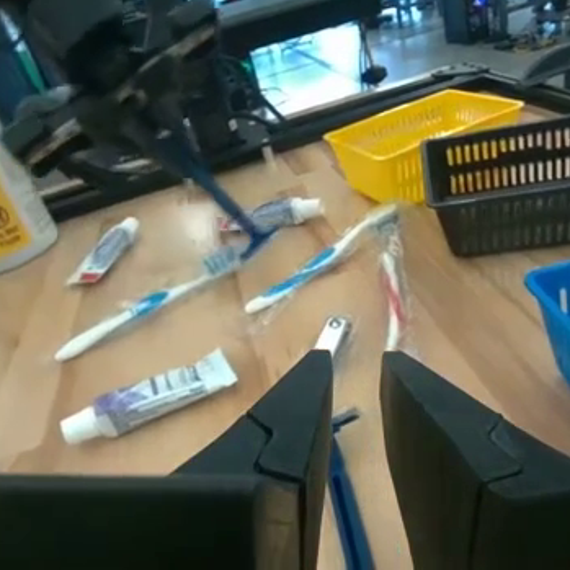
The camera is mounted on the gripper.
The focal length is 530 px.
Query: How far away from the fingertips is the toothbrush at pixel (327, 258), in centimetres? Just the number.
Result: 30.3
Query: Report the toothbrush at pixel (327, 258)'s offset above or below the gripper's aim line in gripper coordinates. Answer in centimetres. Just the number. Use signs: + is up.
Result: -7.3
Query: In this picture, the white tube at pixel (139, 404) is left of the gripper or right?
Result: left
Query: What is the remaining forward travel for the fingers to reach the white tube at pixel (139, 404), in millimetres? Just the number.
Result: 161
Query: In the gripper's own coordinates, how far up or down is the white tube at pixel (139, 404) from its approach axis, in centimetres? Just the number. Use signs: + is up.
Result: -11.6
